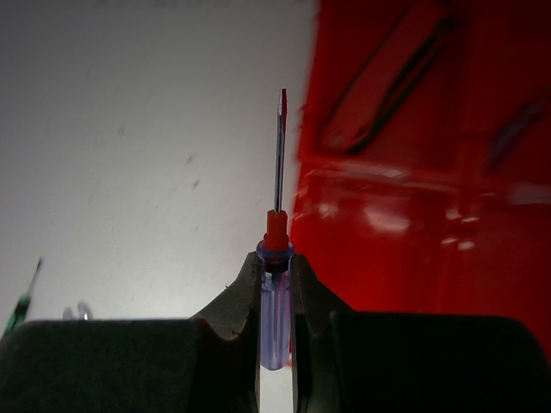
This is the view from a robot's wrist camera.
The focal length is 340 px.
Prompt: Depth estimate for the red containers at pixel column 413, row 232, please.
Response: Close to 11.4 inches.

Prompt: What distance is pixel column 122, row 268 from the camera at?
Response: About 14.5 inches from the camera.

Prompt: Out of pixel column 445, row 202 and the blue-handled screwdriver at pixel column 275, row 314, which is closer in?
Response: The blue-handled screwdriver at pixel column 275, row 314, by the look of it.

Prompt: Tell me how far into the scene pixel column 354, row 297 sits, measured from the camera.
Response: Its depth is about 11.8 inches.

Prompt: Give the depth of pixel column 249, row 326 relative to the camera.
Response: About 3.1 inches from the camera.

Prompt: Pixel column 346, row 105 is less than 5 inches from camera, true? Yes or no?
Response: no

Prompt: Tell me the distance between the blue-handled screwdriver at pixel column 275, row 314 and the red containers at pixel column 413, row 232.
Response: approx 7.4 inches

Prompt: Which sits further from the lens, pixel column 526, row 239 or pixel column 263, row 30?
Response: It's pixel column 263, row 30.

